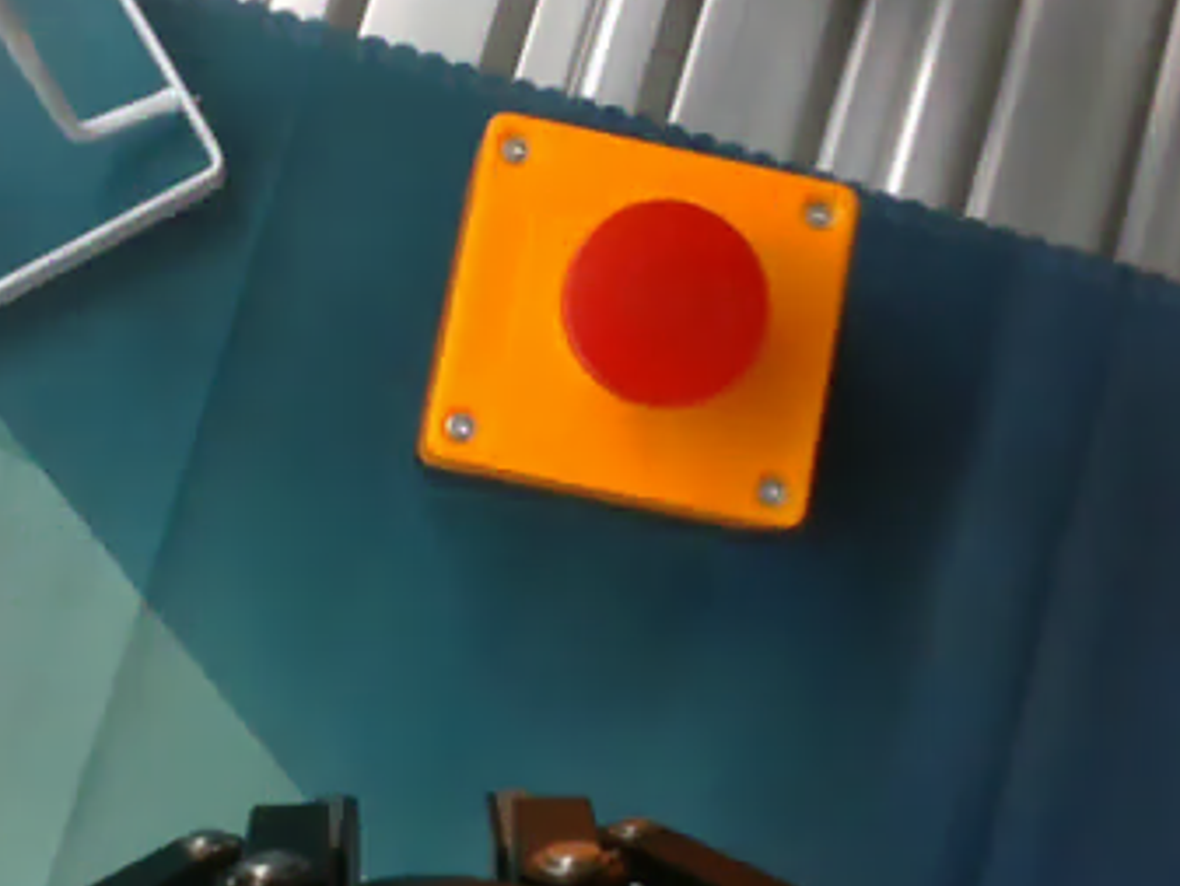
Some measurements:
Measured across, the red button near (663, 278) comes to 1.5 in.
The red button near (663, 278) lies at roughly 11.6 in from the camera.
